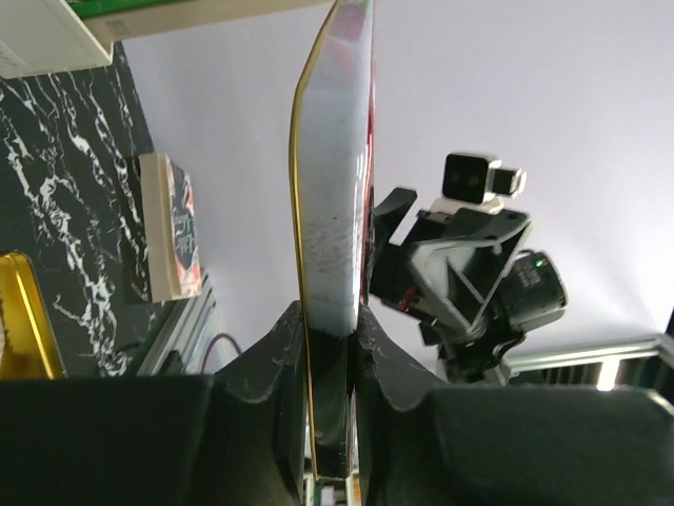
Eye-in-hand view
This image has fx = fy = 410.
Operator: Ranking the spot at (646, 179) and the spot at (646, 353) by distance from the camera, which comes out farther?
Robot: The spot at (646, 353).
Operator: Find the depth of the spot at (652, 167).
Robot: 70.1 centimeters.
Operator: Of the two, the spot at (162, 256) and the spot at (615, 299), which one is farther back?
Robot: The spot at (615, 299).
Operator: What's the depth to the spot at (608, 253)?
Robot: 77.6 centimeters.
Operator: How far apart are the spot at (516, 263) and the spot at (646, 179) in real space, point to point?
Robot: 53.5 centimeters.
